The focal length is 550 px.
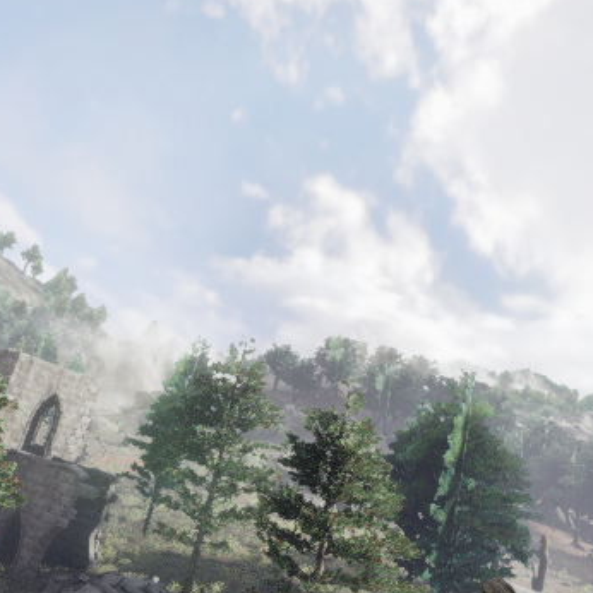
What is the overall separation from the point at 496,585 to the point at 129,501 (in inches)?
1483

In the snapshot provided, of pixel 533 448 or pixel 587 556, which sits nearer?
pixel 587 556

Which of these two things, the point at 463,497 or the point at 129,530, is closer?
the point at 463,497

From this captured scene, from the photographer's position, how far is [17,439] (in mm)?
28102

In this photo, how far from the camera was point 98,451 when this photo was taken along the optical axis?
61671 mm

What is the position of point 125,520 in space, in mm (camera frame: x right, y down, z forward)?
(-11041, 14051, 35821)

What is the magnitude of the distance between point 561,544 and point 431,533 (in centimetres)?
5135

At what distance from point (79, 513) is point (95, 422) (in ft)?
176

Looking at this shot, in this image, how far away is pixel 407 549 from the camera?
58.1ft

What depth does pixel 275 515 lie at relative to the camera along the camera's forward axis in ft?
150

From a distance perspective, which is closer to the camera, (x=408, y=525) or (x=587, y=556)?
(x=408, y=525)

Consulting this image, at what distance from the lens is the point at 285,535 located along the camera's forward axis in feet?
61.9

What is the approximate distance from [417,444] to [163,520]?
1781cm

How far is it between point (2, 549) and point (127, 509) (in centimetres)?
1134

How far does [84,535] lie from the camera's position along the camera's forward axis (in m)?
27.2

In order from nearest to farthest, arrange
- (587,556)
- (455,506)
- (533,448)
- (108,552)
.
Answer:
1. (455,506)
2. (108,552)
3. (587,556)
4. (533,448)

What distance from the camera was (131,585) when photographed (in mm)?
23113

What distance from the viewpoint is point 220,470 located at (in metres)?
24.1

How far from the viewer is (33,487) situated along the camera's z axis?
83.5 feet

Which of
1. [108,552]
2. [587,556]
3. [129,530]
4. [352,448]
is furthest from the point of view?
[587,556]

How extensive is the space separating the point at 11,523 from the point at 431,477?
20.5 meters

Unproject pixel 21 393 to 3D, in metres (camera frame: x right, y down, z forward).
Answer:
(-14.39, 4.96, 28.10)

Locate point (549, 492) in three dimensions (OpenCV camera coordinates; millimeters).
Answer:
(28128, 21757, 67340)
